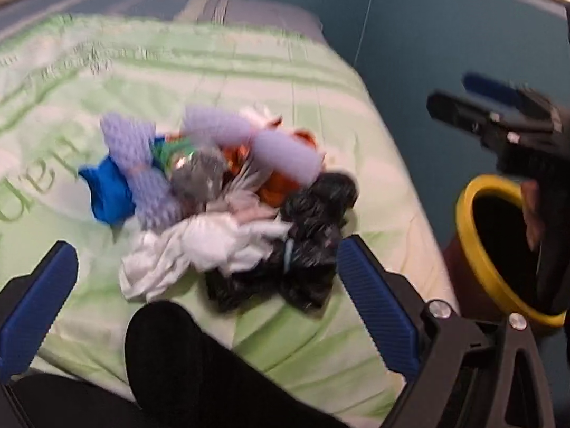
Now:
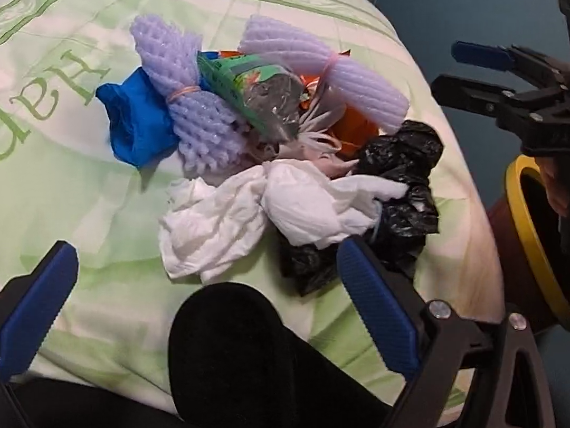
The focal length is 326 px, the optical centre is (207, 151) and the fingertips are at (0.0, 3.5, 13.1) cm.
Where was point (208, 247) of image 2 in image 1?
[149, 276]
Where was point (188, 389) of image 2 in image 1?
[137, 377]
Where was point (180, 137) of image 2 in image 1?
[135, 202]
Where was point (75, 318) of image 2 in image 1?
[62, 326]
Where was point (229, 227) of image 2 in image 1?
[164, 262]
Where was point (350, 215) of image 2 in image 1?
[247, 251]
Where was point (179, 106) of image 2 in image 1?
[133, 180]
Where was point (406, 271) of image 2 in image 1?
[316, 294]
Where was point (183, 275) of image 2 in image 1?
[134, 296]
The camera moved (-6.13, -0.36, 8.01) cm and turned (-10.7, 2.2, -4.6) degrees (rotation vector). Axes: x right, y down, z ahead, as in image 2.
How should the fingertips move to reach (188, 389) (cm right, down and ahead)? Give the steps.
Same point in image 1: (137, 377)
Lens distortion: too large to triangulate
Depth by eye ≈ 14.1 cm
Right of the camera ≈ -1.0 cm
Down from the camera ≈ 12.8 cm
From the fingertips = (right, down, depth) − fingertips = (-1.0, 12.8, 14.1) − (0.0, 3.5, 13.1) = (-1.0, 9.3, 1.0) cm
Between the fingers? no
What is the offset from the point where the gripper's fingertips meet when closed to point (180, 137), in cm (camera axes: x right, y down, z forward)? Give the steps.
Same point in image 1: (135, 202)
Lens distortion: small
With the camera's turn undone = (135, 202) rotated by (10.7, -2.2, 4.6) degrees = (121, 135)
Disparity in x = 121 − 180 = -59 px
Pixels from centre = 121 − 207 = -86 px
Depth = (focal length × move right − pixels from centre × move ahead) ÷ disparity = (326 × (-6.13) − (-86) × 8.01) ÷ (-59) = (-1998.38 − (-688.86)) ÷ (-59) = -1309.52 ÷ (-59) = 22.2 cm
Right of the camera = (x − centre x) × depth ÷ focal length = (180 − 207) × 22.2 ÷ 326 = -1.8 cm
Down from the camera = (y − centre y) × depth ÷ focal length = (137 − 151) × 22.2 ÷ 326 = -1.0 cm
From the fingertips = (right, down, depth) − fingertips = (-1.8, -1.0, 22.2) − (0.0, 3.5, 13.1) = (-1.8, -4.5, 9.1) cm
Between the fingers? no
